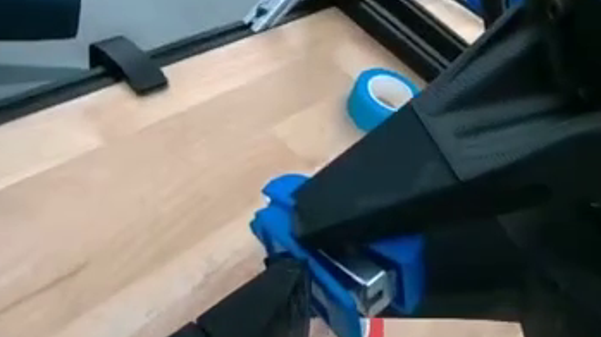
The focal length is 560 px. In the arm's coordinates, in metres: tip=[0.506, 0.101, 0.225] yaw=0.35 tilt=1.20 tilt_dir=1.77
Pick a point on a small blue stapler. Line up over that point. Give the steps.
Small blue stapler: at (331, 269)
Where the gripper would land: (412, 271)
Gap right in the picture ≈ -0.016 m
Gap up in the picture ≈ 0.000 m
Picture right, in the arm's axes = (cos(yaw), sin(yaw)) = (cos(0.35), sin(0.35)) = (0.939, 0.343)
Picture up, in the arm's axes = (-sin(yaw), cos(yaw)) = (-0.343, 0.939)
Move = gap right × picture right + gap up × picture up = -0.016 × (0.939, 0.343) + 0.000 × (-0.343, 0.939) = (-0.015, -0.005) m
New position = tip + move = (0.506, 0.101) + (-0.015, -0.005) = (0.491, 0.096) m
Distance to move = √((-0.015)² + (-0.005)²) = 0.016 m
Lined up before moving (within 0.02 m)? 0.016 < 0.02, so yes
